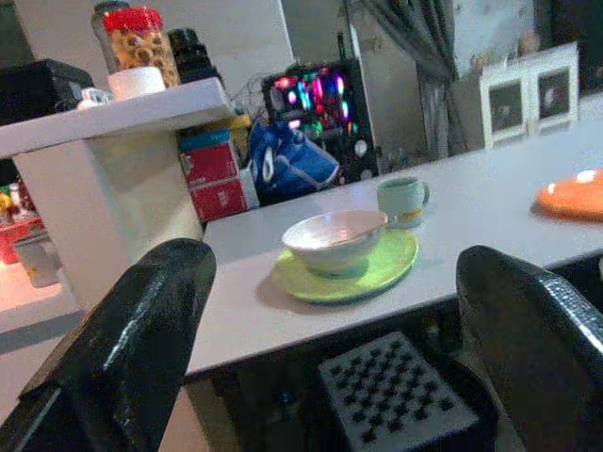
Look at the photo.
the white counter near (114,113) depth value - 50.6 centimetres
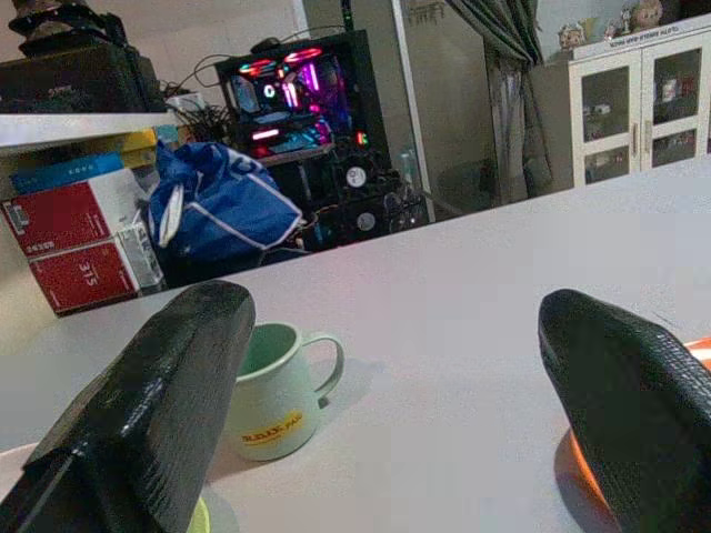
the spot at pixel (649,350) depth value - 6.9 centimetres
